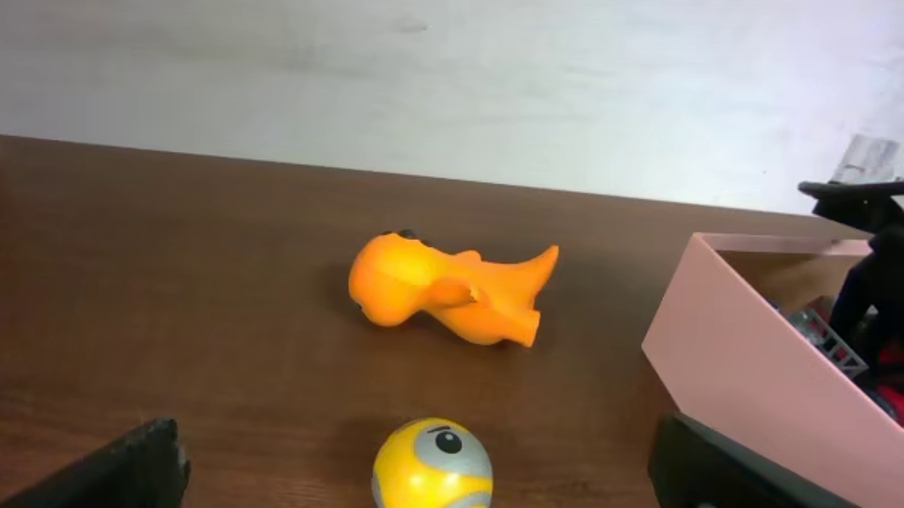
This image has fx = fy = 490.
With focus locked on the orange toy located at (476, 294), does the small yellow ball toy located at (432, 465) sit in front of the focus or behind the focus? In front of the focus
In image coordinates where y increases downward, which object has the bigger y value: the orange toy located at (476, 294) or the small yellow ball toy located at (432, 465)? The small yellow ball toy
